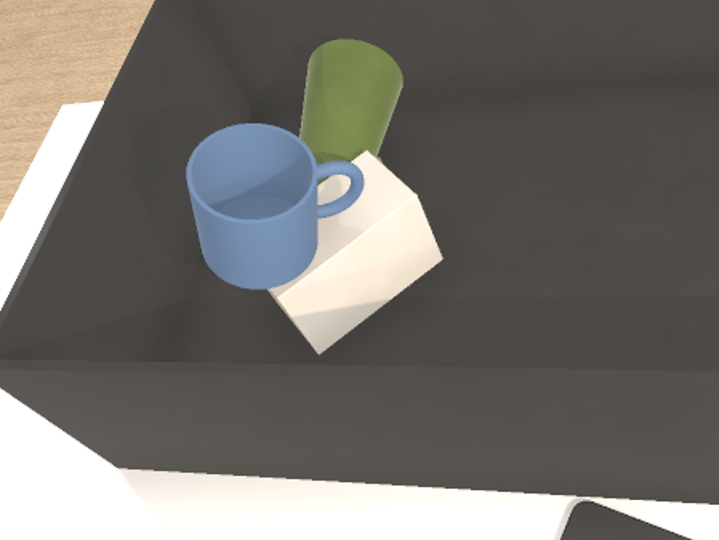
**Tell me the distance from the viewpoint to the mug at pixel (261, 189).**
~642 millimetres

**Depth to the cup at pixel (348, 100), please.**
~696 millimetres

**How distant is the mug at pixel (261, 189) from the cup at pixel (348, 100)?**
~117 millimetres

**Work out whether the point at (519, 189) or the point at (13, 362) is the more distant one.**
the point at (519, 189)

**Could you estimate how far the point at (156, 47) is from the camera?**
~731 millimetres

